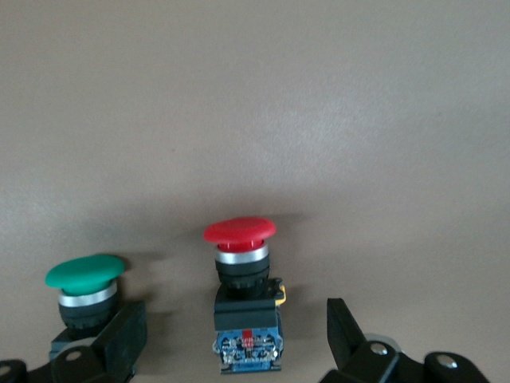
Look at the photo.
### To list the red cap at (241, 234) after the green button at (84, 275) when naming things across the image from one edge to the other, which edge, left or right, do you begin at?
left

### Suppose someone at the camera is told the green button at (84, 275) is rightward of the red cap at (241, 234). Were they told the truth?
no

